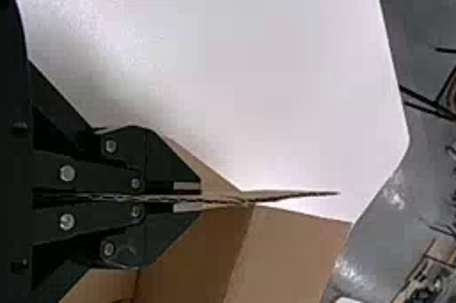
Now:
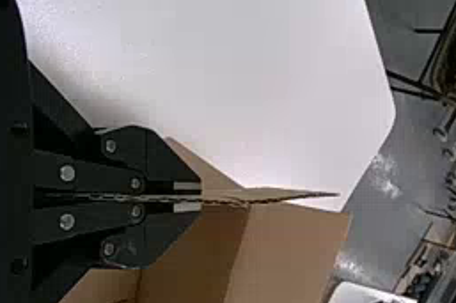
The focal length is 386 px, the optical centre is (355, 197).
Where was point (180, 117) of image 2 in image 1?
[197, 145]
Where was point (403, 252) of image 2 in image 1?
[404, 267]
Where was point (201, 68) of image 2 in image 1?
[223, 99]
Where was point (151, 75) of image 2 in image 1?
[174, 105]
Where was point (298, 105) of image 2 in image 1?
[314, 134]
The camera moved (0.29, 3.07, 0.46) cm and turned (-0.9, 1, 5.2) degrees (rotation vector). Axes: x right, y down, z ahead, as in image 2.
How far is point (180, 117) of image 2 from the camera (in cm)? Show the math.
Match in image 1: (197, 145)
Lens distortion: small
Without the rotation = (197, 145) rotated by (0.9, -1, -5.2) degrees = (184, 153)
Parallax in y = 153 - 117 = 36 px
Pixels from centre = 153 - 197 = -44 px
Depth = (focal length * move down - pixels from centre * move ahead) / parallax = (386 * 3.07 - (-44) * 0.46) / 36 = (1185.02 - (-20.24)) / 36 = 1205.26 / 36 = 33.5 cm
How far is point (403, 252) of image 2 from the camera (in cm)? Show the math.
Match in image 1: (404, 267)
Lens distortion: small
Without the rotation = (404, 267) rotated by (0.9, -1, -5.2) degrees = (403, 256)
Parallax in y = 256 - 252 = 4 px, too small to triangulate
Estimated depth ~ 418.9 cm
